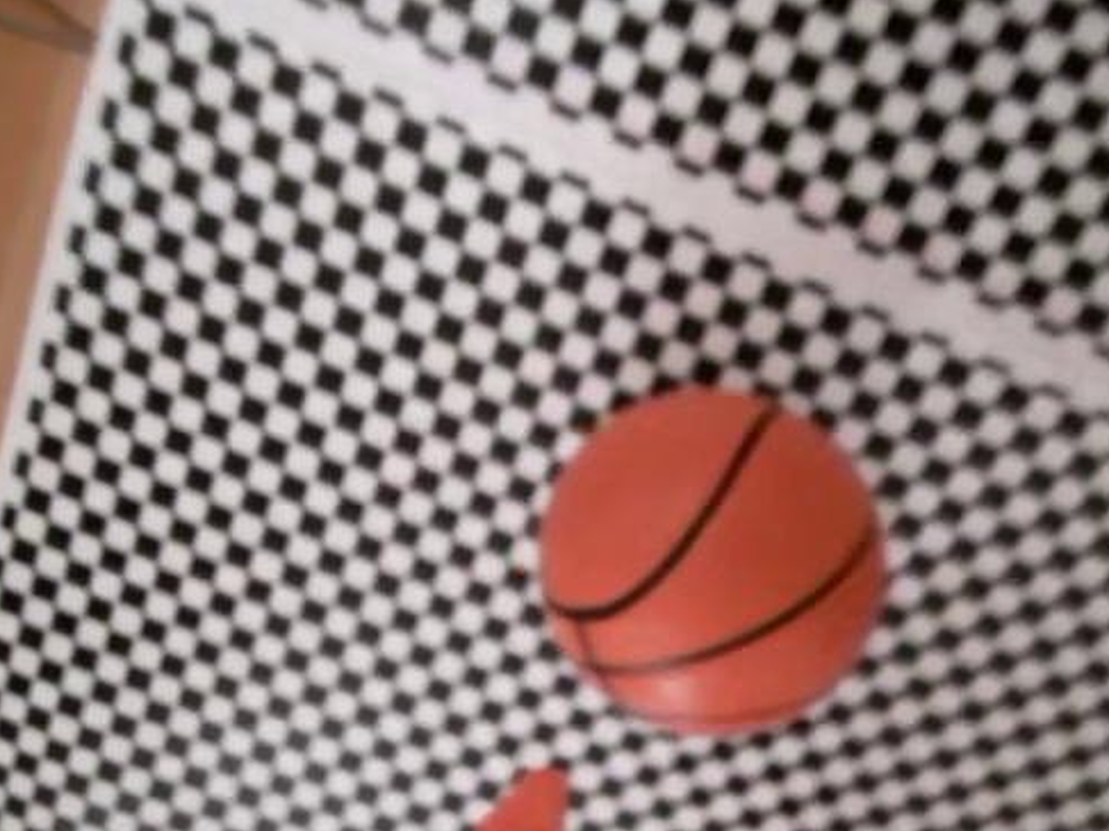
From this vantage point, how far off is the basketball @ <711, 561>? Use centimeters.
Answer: 11.4 centimeters
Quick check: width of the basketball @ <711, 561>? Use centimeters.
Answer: 5.5 centimeters
